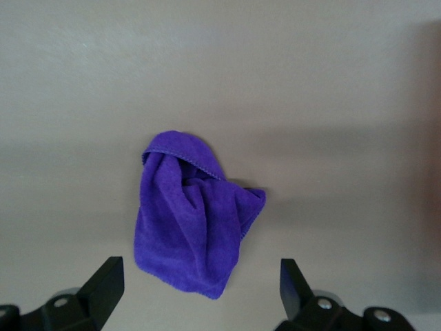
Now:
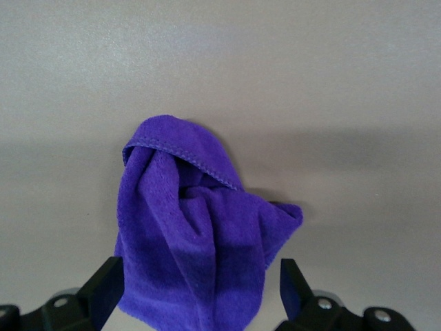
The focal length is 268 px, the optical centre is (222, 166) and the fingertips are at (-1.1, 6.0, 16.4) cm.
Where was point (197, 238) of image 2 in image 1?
[194, 210]
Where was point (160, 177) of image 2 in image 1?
[169, 172]
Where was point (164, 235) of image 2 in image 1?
[172, 210]
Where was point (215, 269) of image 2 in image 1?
[206, 231]
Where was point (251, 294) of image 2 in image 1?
[231, 250]
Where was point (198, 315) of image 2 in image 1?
[195, 266]
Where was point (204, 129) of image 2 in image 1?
[197, 138]
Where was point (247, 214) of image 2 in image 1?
[227, 196]
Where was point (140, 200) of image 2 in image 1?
[154, 188]
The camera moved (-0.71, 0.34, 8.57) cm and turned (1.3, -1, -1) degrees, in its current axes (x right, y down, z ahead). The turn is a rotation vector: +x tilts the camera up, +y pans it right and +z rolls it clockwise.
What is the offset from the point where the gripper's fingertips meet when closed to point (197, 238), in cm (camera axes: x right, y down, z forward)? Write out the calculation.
In image 1: (194, 210)
Lens distortion: small
Corrected for the turn = (194, 210) rotated by (-1.3, 1, 1) degrees = (198, 216)
Parallax in y = 216 - 238 = -22 px
Pixels from centre = 216 - 166 = 50 px
Depth = (focal length · move down - pixels from centre · move ahead) / parallax = (268 · 0.34 - 50 · 8.57) / (-22) = (91.12 - 428.5) / (-22) = -337.38 / (-22) = 15.3 cm
Right of the camera = (x - centre x) · depth / focal length = (197 - 222) · 15.3 / 268 = -1.4 cm
Down from the camera = (y - centre y) · depth / focal length = (238 - 166) · 15.3 / 268 = 4.1 cm
From the fingertips = (right, down, depth) - fingertips = (-1.4, 4.1, 15.3) - (-1.1, 6.0, 16.4) = (-0.3, -1.9, -1.1) cm
Between the fingers? no
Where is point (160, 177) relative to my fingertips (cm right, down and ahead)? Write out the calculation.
In image 1: (169, 172)
Lens distortion: small
Corrected for the turn = (169, 172) rotated by (-1.3, 1, 1) degrees = (174, 177)
Parallax in x = 174 - 160 = 14 px
Pixels from centre = 174 - 222 = -48 px
Depth = (focal length · move right - pixels from centre · move ahead) / parallax = (268 · (-0.71) - (-48) · 8.57) / 14 = (-190.28 - (-411.36)) / 14 = 221.08 / 14 = 15.8 cm
Right of the camera = (x - centre x) · depth / focal length = (160 - 222) · 15.8 / 268 = -3.7 cm
Down from the camera = (y - centre y) · depth / focal length = (177 - 166) · 15.8 / 268 = 0.6 cm
From the fingertips = (right, down, depth) - fingertips = (-3.7, 0.6, 15.8) - (-1.1, 6.0, 16.4) = (-2.6, -5.4, -0.6) cm
Between the fingers? no
